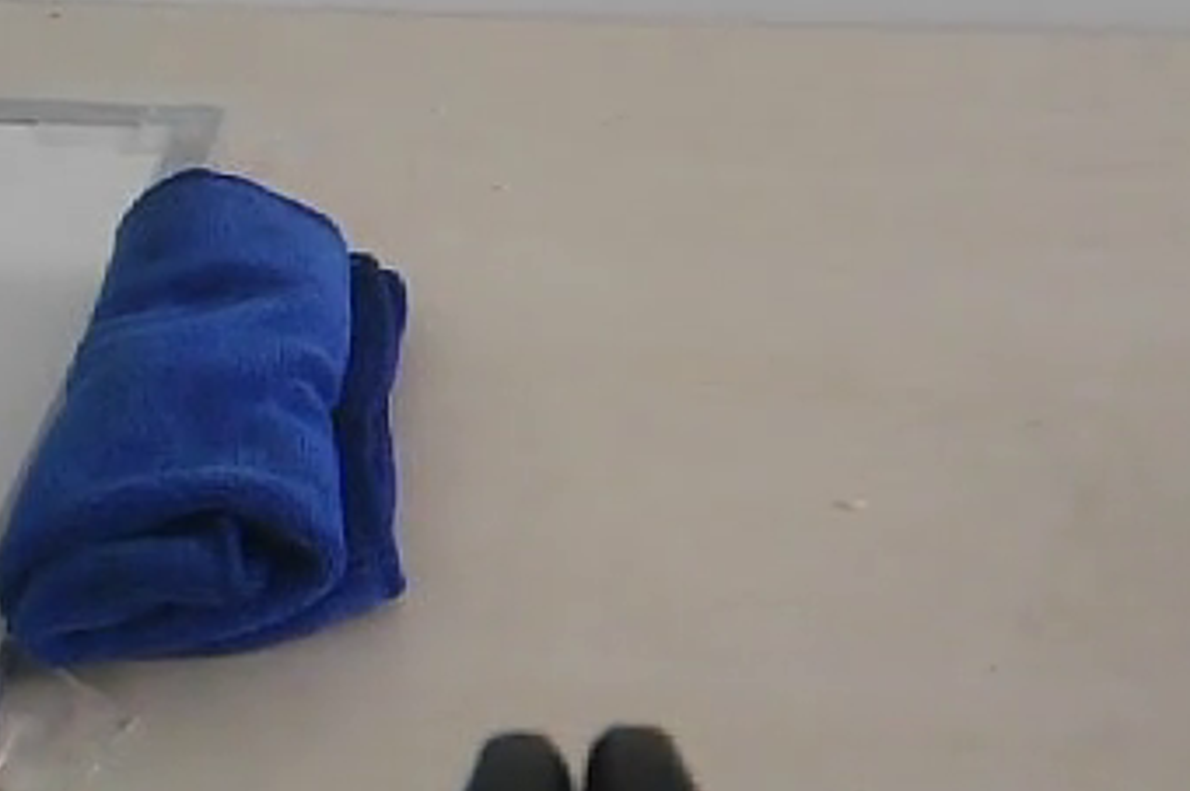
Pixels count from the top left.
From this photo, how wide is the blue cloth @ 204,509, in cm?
7.8 centimetres
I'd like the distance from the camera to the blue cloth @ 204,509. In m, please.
0.372 metres
